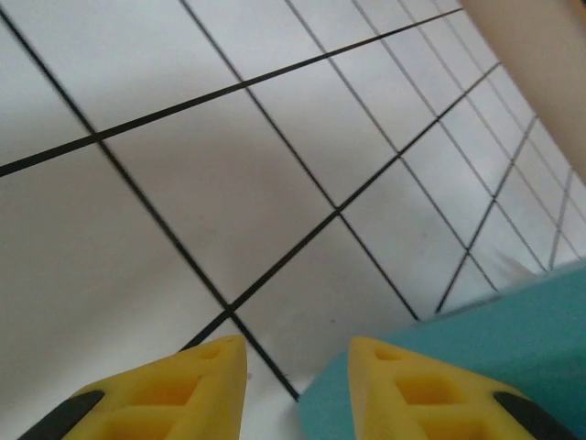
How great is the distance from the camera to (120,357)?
138 mm

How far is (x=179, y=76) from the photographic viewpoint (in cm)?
20.2

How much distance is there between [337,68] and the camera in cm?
29.5

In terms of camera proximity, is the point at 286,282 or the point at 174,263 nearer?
the point at 174,263

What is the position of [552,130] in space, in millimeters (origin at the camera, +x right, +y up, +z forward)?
(421, 147, 578)

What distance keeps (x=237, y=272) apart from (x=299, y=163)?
0.087 meters

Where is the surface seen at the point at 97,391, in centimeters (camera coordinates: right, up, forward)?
(-3.5, -3.0, 6.4)

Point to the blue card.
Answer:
(494, 339)

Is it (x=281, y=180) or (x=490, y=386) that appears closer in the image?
(x=490, y=386)

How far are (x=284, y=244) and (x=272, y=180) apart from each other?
0.039 meters

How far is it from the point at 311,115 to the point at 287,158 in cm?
4.9

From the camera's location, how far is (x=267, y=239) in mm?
196

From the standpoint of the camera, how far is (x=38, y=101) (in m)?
0.155

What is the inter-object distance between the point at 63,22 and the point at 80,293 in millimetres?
133

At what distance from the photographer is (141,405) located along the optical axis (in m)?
0.060

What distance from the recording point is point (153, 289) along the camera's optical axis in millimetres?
154

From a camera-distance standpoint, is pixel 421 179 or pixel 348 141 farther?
pixel 421 179

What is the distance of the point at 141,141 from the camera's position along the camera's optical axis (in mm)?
175
